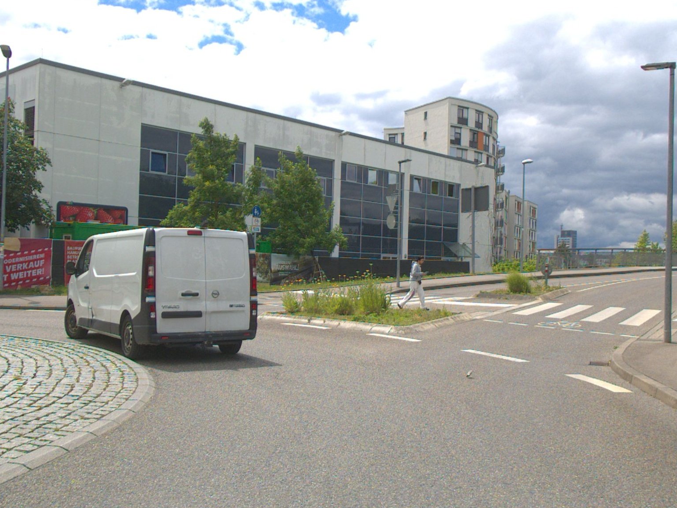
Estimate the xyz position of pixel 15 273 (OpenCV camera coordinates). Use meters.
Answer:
(-12.07, 0.69, 26.30)

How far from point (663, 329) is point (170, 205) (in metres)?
28.3

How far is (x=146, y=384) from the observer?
334 inches

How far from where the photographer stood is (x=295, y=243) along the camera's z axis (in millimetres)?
38363

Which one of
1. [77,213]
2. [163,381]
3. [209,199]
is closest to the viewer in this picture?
[163,381]

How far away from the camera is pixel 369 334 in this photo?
49.2 feet

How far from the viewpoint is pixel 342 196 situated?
50084 mm

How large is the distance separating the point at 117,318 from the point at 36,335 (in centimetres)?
408

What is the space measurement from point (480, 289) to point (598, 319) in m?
10.7

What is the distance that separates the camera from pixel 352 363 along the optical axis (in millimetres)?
10812

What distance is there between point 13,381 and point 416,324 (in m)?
9.29

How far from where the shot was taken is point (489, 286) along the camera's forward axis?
30.5 m

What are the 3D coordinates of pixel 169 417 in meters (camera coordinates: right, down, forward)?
(-1.60, 1.48, 6.73)

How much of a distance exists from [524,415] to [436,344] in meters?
6.17

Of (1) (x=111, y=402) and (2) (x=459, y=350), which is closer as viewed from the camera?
(1) (x=111, y=402)

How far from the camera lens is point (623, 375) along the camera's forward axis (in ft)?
33.0

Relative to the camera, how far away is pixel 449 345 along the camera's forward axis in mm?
13297

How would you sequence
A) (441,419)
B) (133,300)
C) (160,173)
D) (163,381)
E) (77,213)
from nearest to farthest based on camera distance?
1. (441,419)
2. (163,381)
3. (133,300)
4. (77,213)
5. (160,173)

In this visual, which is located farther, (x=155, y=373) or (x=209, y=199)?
(x=209, y=199)

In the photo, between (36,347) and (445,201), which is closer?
(36,347)

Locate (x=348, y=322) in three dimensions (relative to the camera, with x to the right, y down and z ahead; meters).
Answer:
(0.22, 1.49, 16.39)

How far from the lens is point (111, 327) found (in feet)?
37.9

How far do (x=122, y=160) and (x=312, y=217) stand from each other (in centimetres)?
1030
